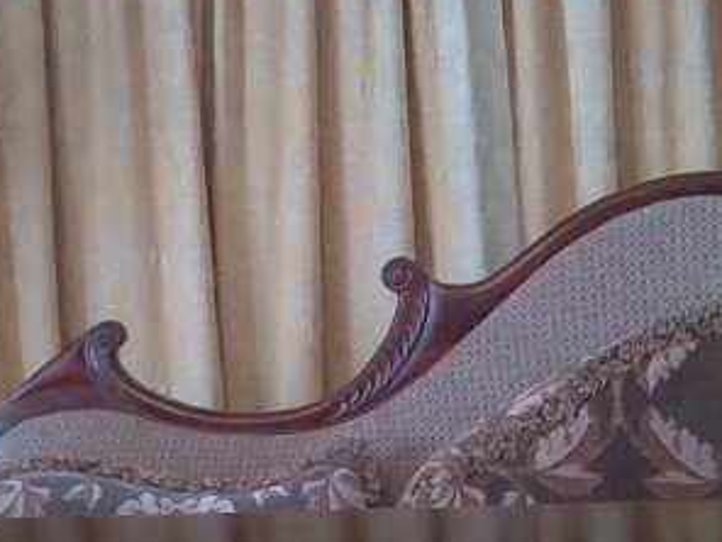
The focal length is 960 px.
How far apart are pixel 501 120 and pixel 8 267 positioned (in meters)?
1.240

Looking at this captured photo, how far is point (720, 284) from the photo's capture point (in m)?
1.572

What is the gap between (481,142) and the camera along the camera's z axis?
218.2 centimetres

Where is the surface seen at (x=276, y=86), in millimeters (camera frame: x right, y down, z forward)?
(-200, -427, 2284)

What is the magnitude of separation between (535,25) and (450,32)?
19.7 centimetres

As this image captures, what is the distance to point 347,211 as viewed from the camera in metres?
2.259

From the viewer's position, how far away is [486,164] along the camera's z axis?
86.02 inches

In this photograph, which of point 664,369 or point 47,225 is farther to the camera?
point 47,225

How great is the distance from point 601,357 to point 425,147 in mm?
916

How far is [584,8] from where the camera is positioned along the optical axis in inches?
86.89

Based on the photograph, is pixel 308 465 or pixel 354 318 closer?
pixel 308 465

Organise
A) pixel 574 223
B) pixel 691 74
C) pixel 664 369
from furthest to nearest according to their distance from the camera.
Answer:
pixel 691 74
pixel 574 223
pixel 664 369

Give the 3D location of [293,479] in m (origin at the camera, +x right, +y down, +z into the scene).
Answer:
(-0.108, 0.337, 1.514)

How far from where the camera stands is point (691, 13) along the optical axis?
86.78 inches

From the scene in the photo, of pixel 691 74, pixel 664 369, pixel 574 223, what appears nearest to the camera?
pixel 664 369

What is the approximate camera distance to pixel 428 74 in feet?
7.287

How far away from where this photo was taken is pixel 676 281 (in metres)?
1.588

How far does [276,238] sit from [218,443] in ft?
2.329

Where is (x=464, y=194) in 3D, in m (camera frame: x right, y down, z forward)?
(0.228, -0.167, 2.177)

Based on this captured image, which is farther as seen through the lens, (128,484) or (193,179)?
(193,179)

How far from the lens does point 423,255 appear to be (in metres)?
2.203

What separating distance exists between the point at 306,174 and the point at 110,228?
0.500 metres

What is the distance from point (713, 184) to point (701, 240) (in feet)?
0.365
